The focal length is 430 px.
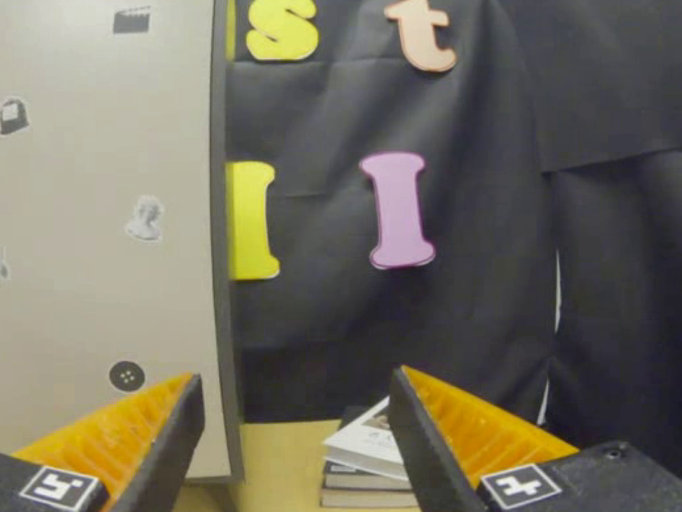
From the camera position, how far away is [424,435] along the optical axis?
4.56 inches

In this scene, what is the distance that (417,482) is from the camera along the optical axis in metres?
0.115

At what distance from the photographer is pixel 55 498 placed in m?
0.060

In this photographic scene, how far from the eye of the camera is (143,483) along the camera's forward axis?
83 mm

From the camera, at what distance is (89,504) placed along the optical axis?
0.062 meters

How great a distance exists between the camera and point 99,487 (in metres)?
0.070

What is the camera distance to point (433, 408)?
0.428 feet

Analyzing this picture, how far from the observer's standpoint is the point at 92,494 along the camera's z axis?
66 mm
